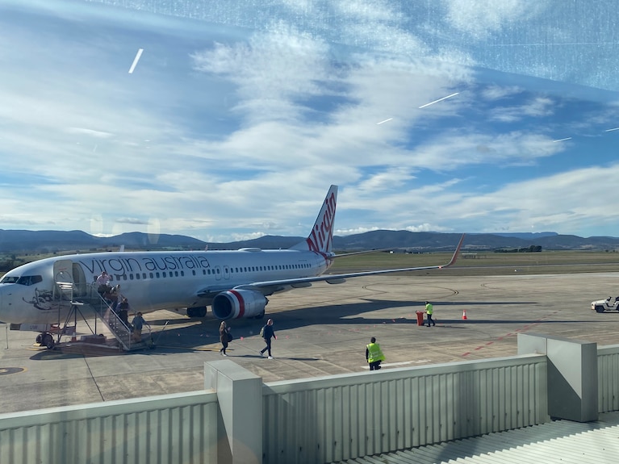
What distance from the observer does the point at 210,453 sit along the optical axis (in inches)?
250

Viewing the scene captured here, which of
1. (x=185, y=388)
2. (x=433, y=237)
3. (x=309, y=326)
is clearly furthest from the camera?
(x=433, y=237)

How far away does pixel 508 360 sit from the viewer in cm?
848

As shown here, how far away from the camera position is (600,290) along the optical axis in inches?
1847

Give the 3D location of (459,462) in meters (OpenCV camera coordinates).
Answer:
(1.98, 3.05, 6.85)

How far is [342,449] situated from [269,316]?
2524 centimetres

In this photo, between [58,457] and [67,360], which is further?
[67,360]

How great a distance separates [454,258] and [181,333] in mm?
17833

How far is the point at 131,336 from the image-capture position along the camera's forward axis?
2106cm

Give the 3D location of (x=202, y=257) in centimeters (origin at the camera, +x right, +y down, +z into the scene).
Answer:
(-627, 153, 3045)

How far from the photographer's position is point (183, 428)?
6.23m

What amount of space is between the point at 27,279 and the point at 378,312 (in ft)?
66.7

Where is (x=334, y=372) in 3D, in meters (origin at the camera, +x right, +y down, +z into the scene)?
(0.80, 4.50, 16.58)

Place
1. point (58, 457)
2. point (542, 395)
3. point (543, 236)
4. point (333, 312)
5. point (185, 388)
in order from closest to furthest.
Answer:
point (58, 457) < point (542, 395) < point (185, 388) < point (333, 312) < point (543, 236)

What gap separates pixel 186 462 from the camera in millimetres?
6226

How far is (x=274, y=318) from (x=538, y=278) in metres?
43.4

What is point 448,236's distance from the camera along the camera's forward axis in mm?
57130

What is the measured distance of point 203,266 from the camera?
98.1ft

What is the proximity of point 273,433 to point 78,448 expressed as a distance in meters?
2.29

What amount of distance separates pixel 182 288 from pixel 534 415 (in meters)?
22.2

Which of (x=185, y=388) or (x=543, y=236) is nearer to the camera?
(x=185, y=388)

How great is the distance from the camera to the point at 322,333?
80.9 ft
